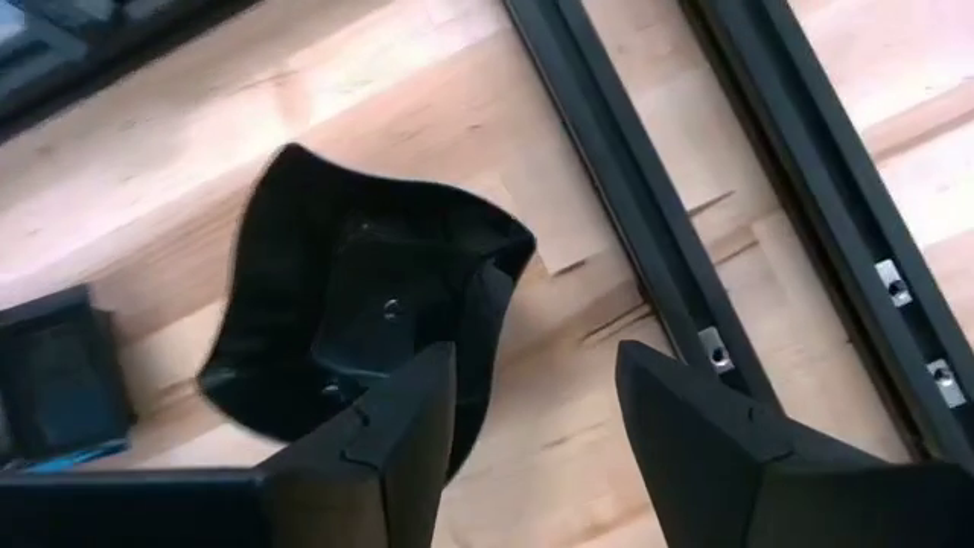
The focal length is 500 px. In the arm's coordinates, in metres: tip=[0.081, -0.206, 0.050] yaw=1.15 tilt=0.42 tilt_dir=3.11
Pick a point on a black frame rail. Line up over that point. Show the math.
Black frame rail: at (681, 286)
Going straight down, the gripper lands at: (557, 331)
Gap right in the picture ≈ 0.041 m
Gap up in the picture ≈ 0.016 m
Picture right, in the arm's axes = (cos(yaw), sin(yaw)) = (cos(1.15), sin(1.15)) = (0.408, 0.913)
Picture up, in the arm's axes = (-sin(yaw), cos(yaw)) = (-0.913, 0.408)
Move = gap right × picture right + gap up × picture up = 0.041 × (0.408, 0.913) + 0.016 × (-0.913, 0.408) = (0.002, 0.044) m
New position = tip + move = (0.081, -0.206) + (0.002, 0.044) = (0.083, -0.162) m
Length of the move = √(0.002² + 0.044²) = 0.044 m
Lined up before the move (within 0.02 m)? 0.044 ≥ 0.02, so no
